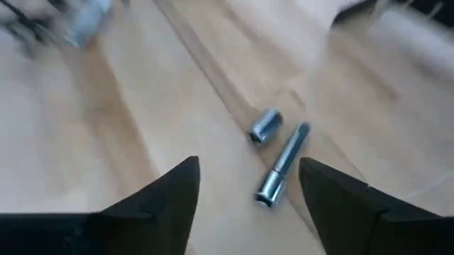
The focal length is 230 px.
**Question:** Tell me whether the shiny metal rod @ (272, 188) is left or right of the end effector.
**Answer:** right

**Question:** remaining gripper advance to the shiny metal rod @ (272, 188)? Measure in m.
**Answer:** ~0.026 m

